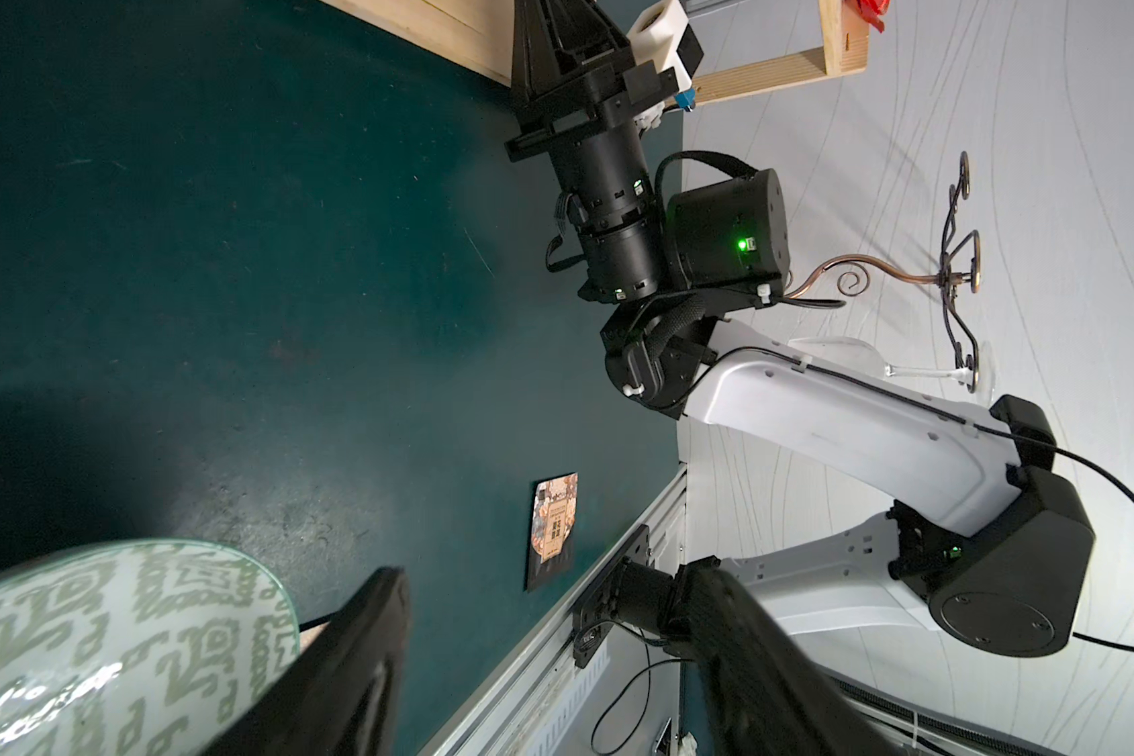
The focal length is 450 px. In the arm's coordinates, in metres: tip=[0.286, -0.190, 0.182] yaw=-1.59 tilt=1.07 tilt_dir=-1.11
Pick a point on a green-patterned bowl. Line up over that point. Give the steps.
Green-patterned bowl: pixel (115, 648)
Spot straight below the gripper: (196, 457)
Offset right in the image ≈ -0.030 m
Offset up in the image ≈ -0.056 m
Image right, in the arm's axes = (cos(yaw), sin(yaw)) = (cos(-1.59), sin(-1.59)) = (-0.019, -1.000)
Image up, in the arm's axes = (-sin(yaw), cos(yaw)) = (1.000, -0.019)
Move = offset right × image right + offset up × image up = -0.030 × (-0.019, -1.000) + (-0.056) × (1.000, -0.019) = (-0.055, 0.031) m
Goal = tip + move = (0.286, -0.190) + (-0.055, 0.031) = (0.231, -0.159) m
Length of the move = √((-0.055)² + 0.031²) = 0.063 m
Lined up before moving (within 0.02 m)? 0.063 ≥ 0.02, so no
